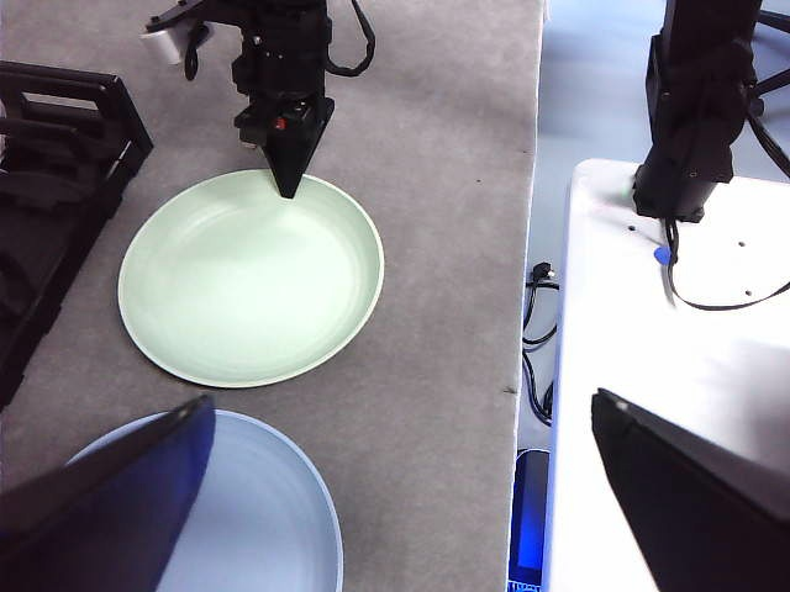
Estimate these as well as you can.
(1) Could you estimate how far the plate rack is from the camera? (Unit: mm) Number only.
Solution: 484
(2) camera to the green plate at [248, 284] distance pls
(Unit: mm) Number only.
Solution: 450
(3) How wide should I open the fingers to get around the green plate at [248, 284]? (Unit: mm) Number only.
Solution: 201
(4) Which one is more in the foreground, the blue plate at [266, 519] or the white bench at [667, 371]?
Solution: blue plate
